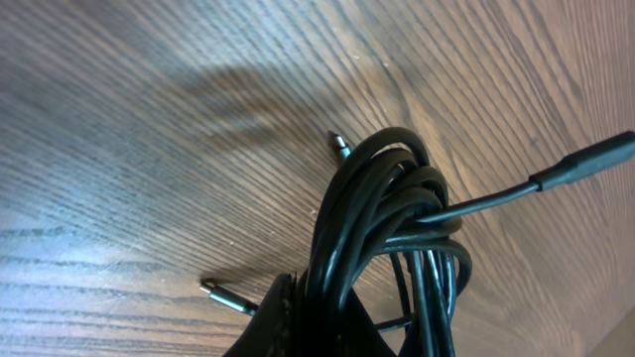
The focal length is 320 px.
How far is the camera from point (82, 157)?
0.437 feet

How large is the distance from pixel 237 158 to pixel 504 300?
0.385 meters

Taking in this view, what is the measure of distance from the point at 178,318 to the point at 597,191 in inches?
17.69

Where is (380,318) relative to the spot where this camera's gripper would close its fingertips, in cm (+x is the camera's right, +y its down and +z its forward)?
(5.6, 9.1, 19.1)

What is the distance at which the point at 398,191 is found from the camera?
0.318 feet

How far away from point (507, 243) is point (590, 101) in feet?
0.490

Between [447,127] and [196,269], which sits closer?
[196,269]

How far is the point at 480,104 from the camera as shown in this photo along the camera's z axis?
0.726 feet

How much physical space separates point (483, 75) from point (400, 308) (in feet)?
0.680

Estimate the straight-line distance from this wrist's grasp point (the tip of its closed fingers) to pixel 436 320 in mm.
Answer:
64

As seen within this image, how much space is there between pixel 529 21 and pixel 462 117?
0.073m

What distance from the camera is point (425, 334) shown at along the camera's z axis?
5.12 inches

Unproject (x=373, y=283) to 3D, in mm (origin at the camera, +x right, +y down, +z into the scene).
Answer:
(44, 83, 258)

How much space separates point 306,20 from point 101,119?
98mm

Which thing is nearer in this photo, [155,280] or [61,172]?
[61,172]

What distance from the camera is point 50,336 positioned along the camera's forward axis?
0.530 ft

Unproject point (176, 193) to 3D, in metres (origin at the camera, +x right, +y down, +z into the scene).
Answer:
(-0.070, 0.007, 0.157)

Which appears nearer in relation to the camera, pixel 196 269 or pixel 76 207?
pixel 76 207

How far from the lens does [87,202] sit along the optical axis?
0.142 metres

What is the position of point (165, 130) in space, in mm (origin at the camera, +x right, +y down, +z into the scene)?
(-68, -22, 143)

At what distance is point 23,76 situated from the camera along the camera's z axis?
11.5 cm

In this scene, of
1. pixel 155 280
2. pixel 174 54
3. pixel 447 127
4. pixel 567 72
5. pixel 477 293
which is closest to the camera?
pixel 174 54

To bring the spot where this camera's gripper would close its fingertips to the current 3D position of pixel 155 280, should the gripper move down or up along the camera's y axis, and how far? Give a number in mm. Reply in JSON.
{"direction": "down", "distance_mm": 21}

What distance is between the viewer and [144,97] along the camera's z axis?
0.133 meters

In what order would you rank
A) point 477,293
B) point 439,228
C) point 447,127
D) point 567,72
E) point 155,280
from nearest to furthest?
point 439,228
point 155,280
point 447,127
point 567,72
point 477,293

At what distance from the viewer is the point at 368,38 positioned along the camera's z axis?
0.165 metres

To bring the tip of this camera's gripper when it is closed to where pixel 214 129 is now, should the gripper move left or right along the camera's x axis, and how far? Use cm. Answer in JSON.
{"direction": "left", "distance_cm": 4.8}
